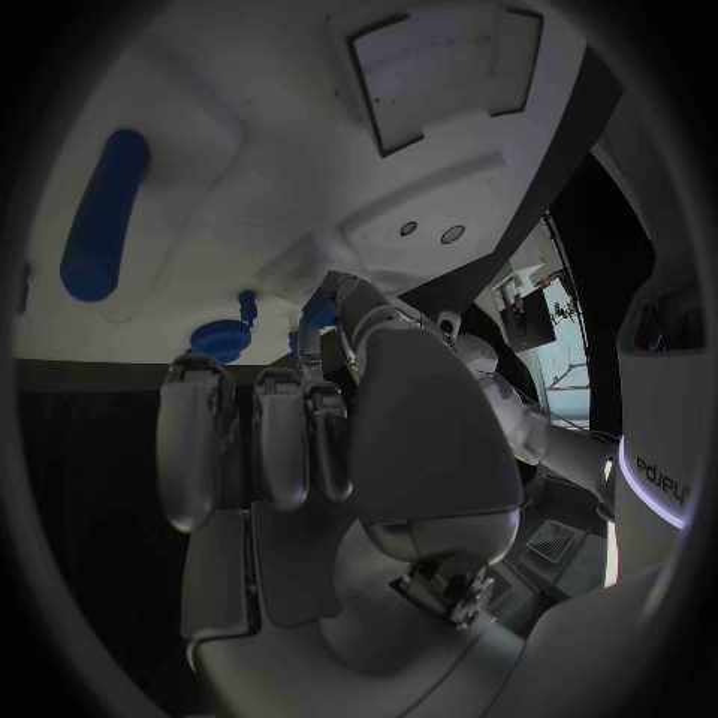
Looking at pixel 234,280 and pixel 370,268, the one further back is pixel 370,268.
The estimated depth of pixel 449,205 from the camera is 11 cm.
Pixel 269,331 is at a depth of 23 cm.
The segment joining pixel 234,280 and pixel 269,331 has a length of 11 cm.
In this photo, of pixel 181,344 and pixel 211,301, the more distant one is pixel 181,344.
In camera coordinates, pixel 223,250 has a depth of 9 cm.
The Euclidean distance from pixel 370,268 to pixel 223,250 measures 11 cm.
